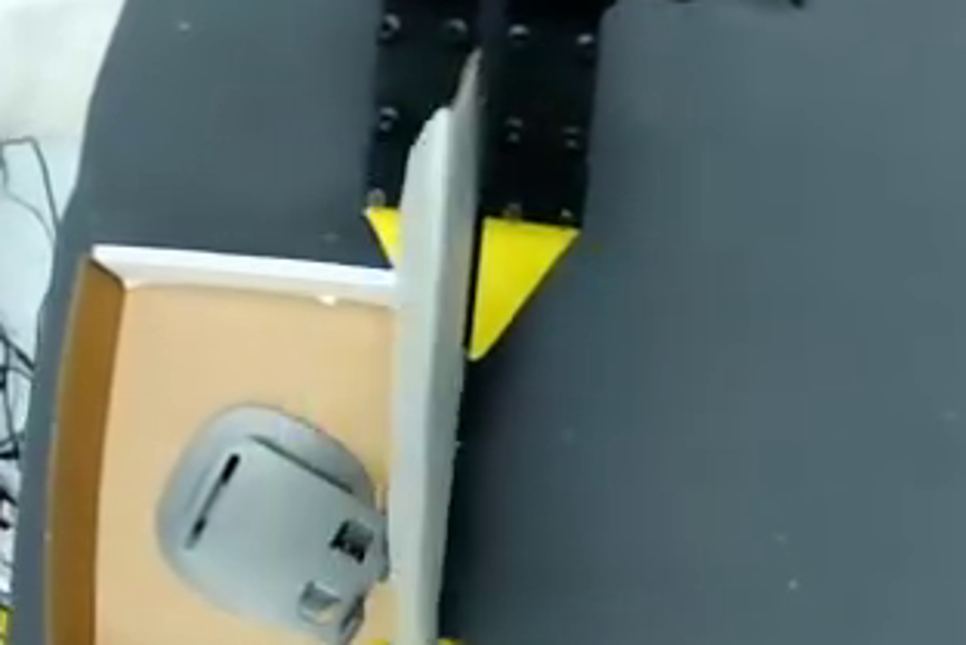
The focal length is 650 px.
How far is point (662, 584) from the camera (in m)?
0.26
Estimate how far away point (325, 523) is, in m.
0.24
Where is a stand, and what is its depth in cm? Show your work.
Location: (260, 516)
Endpoints: (236, 612), (321, 430)
Span in the image = √((321 − 236)² + (612 − 430)²) = 201 px
Physical span ≈ 8.1 cm
Depth = focal length × physical span / span in the image = 650 × 8.1 / 201 = 26.2 cm
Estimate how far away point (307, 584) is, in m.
0.24
